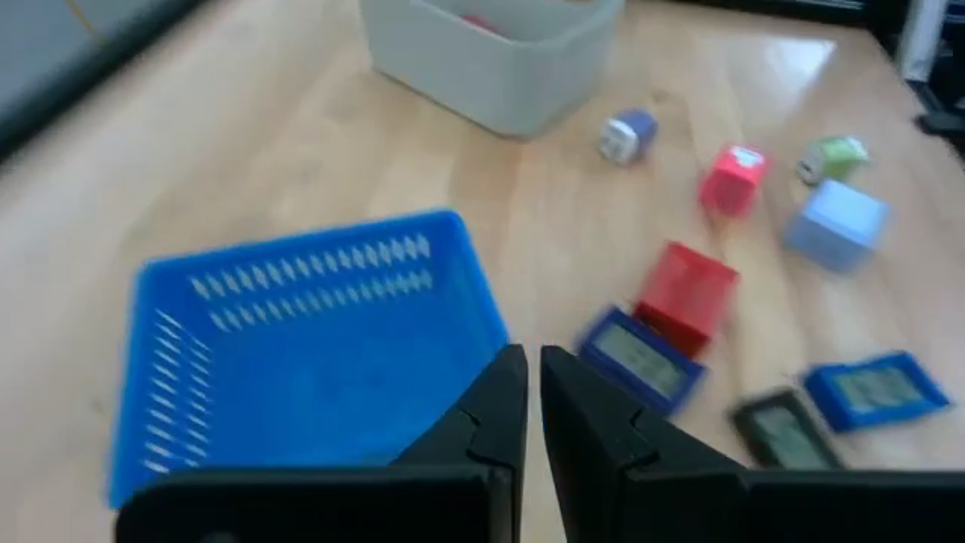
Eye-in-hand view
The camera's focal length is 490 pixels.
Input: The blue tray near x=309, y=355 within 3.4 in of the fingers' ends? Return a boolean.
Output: false
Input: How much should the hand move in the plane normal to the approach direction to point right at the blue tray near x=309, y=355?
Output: left: 4.2 in, down: 3.0 in
